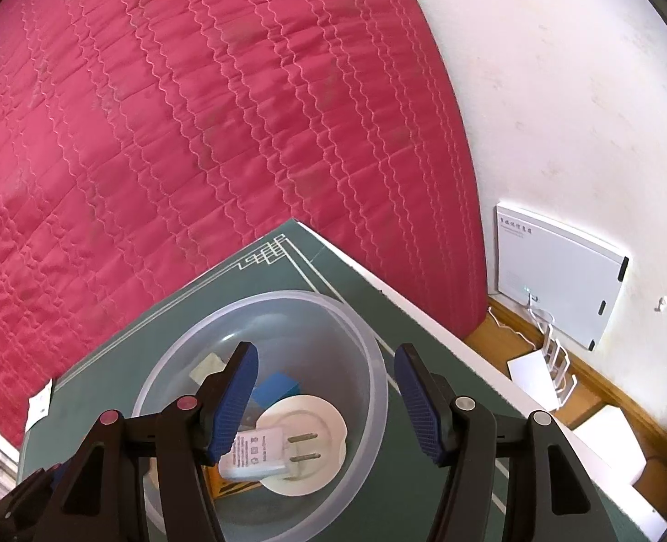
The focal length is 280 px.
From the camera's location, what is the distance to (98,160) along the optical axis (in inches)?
11.89

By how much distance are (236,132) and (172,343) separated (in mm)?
332

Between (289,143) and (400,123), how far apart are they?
23.6cm

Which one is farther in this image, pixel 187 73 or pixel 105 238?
pixel 105 238

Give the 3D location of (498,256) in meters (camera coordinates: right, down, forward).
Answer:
(0.504, -0.044, 0.753)

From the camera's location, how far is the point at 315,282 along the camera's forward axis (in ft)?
1.002

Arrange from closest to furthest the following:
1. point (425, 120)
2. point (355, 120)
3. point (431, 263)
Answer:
point (355, 120)
point (425, 120)
point (431, 263)

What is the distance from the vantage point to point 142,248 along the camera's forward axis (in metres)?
0.392

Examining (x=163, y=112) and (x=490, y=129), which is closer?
(x=163, y=112)

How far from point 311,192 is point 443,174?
32.7 centimetres

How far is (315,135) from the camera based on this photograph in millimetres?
452

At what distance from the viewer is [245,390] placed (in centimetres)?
9.7

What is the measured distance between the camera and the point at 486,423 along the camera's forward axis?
6.3 cm

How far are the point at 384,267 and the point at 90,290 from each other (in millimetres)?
597

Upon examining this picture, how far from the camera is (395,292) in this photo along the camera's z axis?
0.822 ft

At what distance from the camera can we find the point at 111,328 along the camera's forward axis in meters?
0.397

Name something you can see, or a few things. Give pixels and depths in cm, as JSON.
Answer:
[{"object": "bowl", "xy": [277, 295], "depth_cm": 24.9}, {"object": "white box", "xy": [557, 275], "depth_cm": 55.7}, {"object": "plug", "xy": [264, 460], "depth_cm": 11.9}]

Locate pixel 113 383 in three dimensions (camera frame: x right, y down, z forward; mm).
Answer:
(-309, 158, 284)
